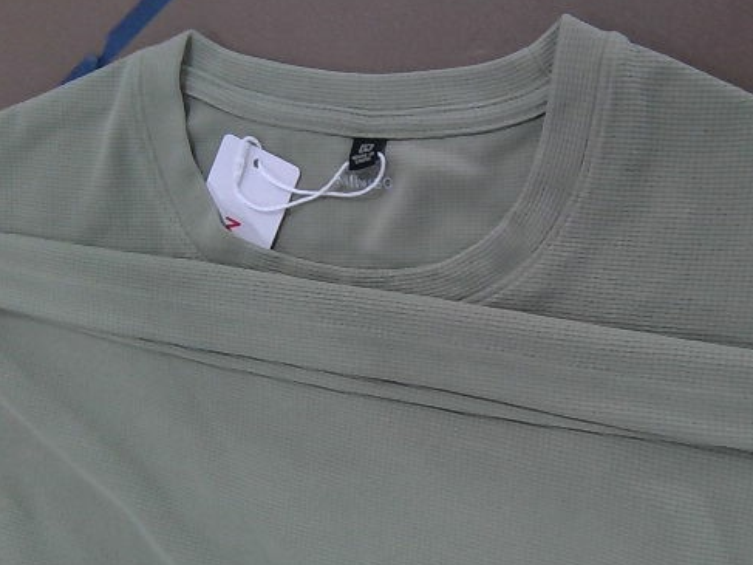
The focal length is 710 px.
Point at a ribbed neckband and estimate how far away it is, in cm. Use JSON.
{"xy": [557, 76], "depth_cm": 27.8}
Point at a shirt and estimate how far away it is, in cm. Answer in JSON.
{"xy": [582, 409], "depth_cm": 28.5}
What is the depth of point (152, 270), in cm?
32.1
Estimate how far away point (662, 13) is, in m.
0.27
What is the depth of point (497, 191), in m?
0.29
